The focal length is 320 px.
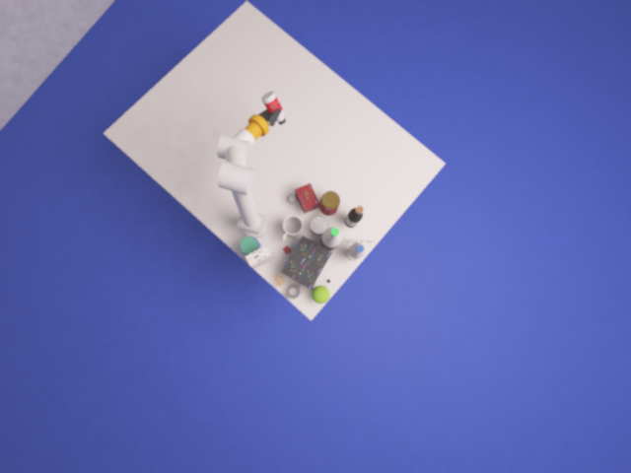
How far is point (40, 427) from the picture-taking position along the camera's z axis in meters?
2.01

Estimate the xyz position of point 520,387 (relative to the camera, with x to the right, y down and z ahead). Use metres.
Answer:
(1.360, 1.006, 2.155)

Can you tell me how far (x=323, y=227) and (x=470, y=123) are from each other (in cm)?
172.9

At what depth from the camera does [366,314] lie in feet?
7.19

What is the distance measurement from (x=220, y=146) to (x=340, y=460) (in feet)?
6.66

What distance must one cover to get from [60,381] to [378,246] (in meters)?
2.23

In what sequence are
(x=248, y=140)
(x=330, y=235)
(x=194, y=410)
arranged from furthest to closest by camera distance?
(x=194, y=410), (x=330, y=235), (x=248, y=140)

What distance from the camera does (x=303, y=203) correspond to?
4.506 ft

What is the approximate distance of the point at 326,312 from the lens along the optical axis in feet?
7.17

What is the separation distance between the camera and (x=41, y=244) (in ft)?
7.17

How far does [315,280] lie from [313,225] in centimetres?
24.7

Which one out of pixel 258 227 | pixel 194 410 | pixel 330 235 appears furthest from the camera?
pixel 194 410

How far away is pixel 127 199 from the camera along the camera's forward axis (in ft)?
7.39

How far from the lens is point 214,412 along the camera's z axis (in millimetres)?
2062

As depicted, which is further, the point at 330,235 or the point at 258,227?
the point at 258,227

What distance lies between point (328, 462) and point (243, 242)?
1.62 metres

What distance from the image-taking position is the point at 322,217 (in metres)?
1.42

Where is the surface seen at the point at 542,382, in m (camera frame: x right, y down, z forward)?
(1.518, 0.978, 2.165)

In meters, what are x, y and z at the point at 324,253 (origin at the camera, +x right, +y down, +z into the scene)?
(0.039, 0.071, 1.335)

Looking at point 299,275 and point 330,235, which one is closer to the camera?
point 330,235

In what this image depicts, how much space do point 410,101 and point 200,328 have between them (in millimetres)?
2223

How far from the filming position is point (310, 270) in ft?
4.34

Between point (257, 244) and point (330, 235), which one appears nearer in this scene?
point (330, 235)
